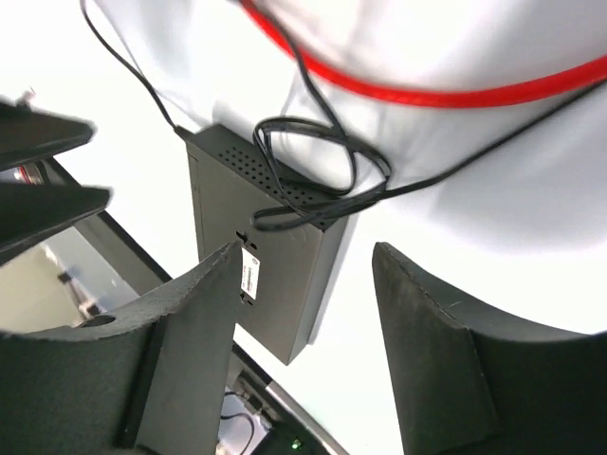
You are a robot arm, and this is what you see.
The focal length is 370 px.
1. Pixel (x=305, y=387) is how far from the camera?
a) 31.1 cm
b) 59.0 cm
a
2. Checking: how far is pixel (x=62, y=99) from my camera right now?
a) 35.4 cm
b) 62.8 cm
a
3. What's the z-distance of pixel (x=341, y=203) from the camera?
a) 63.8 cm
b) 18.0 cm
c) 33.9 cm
b
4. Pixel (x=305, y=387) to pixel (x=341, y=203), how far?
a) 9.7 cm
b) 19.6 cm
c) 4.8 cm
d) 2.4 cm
b
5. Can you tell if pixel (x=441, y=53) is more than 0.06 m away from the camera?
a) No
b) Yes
b
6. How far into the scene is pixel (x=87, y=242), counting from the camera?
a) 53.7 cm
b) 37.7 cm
a
